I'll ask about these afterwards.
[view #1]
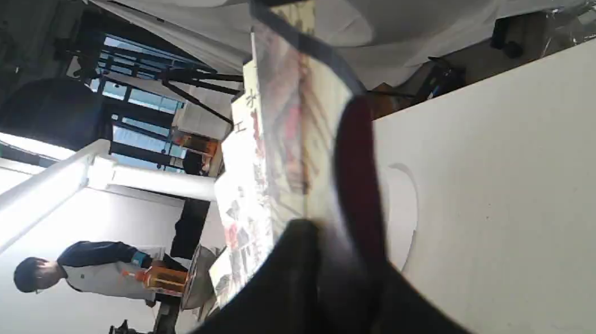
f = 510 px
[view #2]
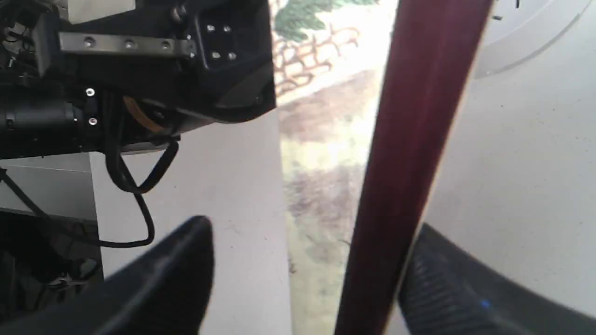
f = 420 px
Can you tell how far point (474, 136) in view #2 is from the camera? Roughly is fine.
About 11 inches
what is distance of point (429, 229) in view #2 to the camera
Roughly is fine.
About 4 inches
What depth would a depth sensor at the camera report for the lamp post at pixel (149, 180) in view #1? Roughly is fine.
About 20 inches
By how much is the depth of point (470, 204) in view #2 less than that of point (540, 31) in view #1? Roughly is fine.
51 inches
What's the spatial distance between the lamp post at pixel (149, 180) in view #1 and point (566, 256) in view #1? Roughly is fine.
About 14 inches
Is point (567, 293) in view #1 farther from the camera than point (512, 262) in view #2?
Yes
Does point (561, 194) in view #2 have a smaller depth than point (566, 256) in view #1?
Yes
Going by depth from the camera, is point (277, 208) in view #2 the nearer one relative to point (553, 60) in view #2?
No
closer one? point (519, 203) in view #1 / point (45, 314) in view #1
Point (519, 203) in view #1
